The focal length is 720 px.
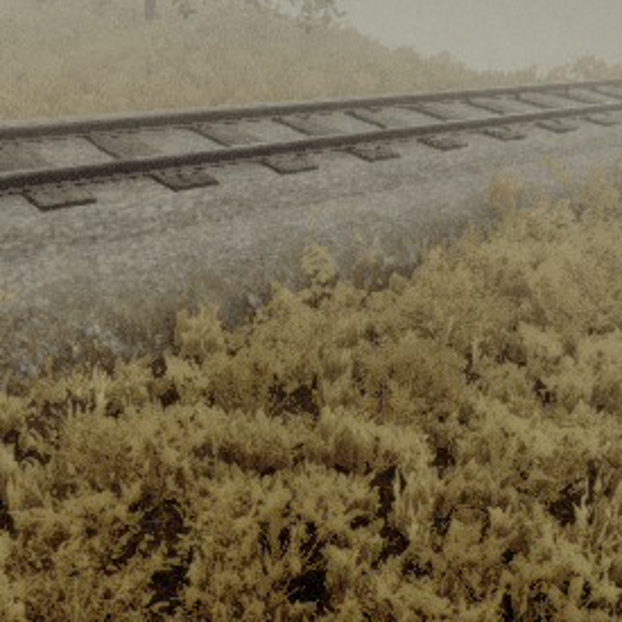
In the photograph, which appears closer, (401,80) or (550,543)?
(550,543)

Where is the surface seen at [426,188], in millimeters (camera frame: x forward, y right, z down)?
(9052, 1437, -1494)

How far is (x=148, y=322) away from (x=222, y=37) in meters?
14.0

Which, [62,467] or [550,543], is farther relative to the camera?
[62,467]

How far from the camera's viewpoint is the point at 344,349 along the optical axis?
6025 millimetres

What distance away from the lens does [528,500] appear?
15.4 feet

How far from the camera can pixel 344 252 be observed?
24.0 feet

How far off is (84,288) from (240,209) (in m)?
2.25

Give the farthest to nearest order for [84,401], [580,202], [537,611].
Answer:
[580,202] > [84,401] > [537,611]

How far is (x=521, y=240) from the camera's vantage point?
793 cm

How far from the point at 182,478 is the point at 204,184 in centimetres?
407

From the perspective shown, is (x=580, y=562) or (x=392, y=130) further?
(x=392, y=130)

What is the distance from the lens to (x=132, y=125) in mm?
9242

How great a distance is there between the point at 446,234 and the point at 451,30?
1017 inches

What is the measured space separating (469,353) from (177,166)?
382 cm

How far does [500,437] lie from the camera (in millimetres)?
4789

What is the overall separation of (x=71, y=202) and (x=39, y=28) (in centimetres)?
1280

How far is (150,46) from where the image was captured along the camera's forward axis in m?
15.6

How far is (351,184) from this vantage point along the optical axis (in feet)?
28.5

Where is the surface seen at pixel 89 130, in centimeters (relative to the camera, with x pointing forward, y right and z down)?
(891, -266, -215)

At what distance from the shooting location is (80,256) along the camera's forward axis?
641 centimetres

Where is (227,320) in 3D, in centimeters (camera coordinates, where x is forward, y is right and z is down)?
(635, -73, 9)

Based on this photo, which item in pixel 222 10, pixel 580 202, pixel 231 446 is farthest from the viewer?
pixel 222 10
